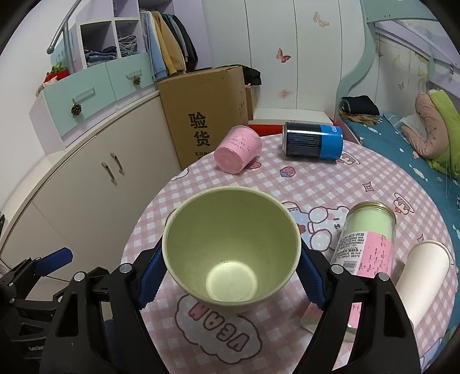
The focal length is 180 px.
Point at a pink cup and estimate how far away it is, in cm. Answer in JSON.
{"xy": [241, 144], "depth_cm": 28.0}
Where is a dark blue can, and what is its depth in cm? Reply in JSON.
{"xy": [302, 139], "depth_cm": 27.7}
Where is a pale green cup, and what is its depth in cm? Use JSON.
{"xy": [232, 242], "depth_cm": 14.7}
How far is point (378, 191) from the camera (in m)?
0.225
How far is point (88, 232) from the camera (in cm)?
54.1
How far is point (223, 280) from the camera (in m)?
0.144
